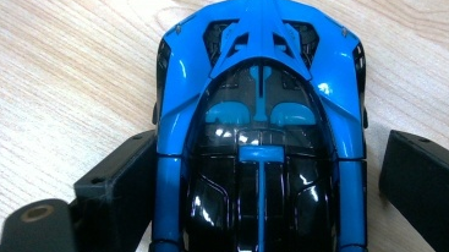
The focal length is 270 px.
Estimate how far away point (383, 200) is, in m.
0.101
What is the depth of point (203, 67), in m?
0.085
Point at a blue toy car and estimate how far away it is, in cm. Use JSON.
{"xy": [259, 111], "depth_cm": 7.3}
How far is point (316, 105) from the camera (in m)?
0.077
